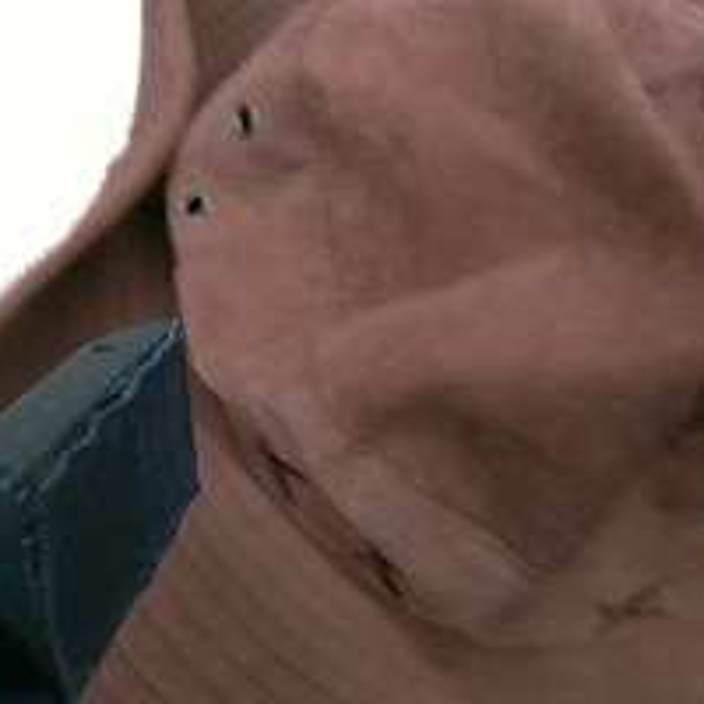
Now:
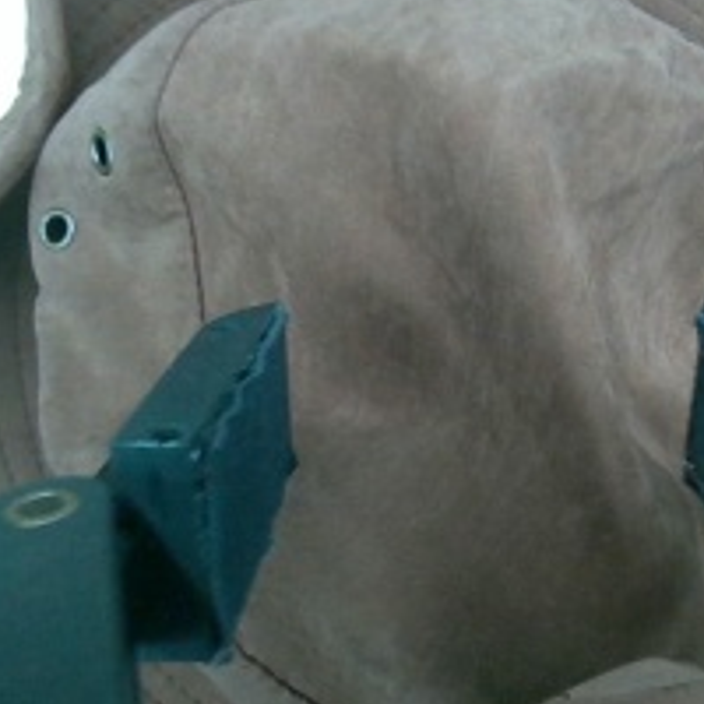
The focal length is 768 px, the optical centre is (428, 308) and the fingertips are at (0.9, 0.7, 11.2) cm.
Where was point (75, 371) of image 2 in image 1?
[218, 313]
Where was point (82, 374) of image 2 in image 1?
[225, 315]
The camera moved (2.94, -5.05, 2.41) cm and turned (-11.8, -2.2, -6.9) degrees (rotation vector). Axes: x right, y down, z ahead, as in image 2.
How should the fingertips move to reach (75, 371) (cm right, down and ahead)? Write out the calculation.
Match in image 1: (218, 313)
Lens distortion: small
With the camera's turn undone = (218, 313) rotated by (11.8, 2.2, 6.9) degrees = (255, 130)
Parallax in y = 130 − 371 = -241 px
Pixels from centre = 130 − 308 = -178 px
Depth = (focal length × move down − pixels from centre × move ahead) / parallax = (768 × (-5.05) − (-178) × 2.41) / (-241) = (-3878.4 − (-428.98)) / (-241) = -3449.42 / (-241) = 14.3 cm
Right of the camera = (x − centre x) × depth / focal length = (75 − 428) × 14.3 / 768 = -6.6 cm
Down from the camera = (y − centre y) × depth / focal length = (371 − 308) × 14.3 / 768 = 1.2 cm
From the fingertips = (right, down, depth) − fingertips = (-6.6, 1.2, 14.3) − (0.9, 0.7, 11.2) = (-7.5, 0.5, 3.1) cm
Between the fingers? no
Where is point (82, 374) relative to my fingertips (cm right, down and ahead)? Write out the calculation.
Match in image 1: (225, 315)
Lens distortion: small
With the camera's turn undone = (225, 315) rotated by (11.8, 2.2, 6.9) degrees = (262, 133)
Parallax in y = 133 − 374 = -241 px
Pixels from centre = 133 − 308 = -175 px
Depth = (focal length × move down − pixels from centre × move ahead) / parallax = (768 × (-5.05) − (-175) × 2.41) / (-241) = (-3878.4 − (-421.75)) / (-241) = -3456.65 / (-241) = 14.3 cm
Right of the camera = (x − centre x) × depth / focal length = (82 − 428) × 14.3 / 768 = -6.4 cm
Down from the camera = (y − centre y) × depth / focal length = (374 − 308) × 14.3 / 768 = 1.2 cm
From the fingertips = (right, down, depth) − fingertips = (-6.4, 1.2, 14.3) − (0.9, 0.7, 11.2) = (-7.3, 0.5, 3.1) cm
Between the fingers? no
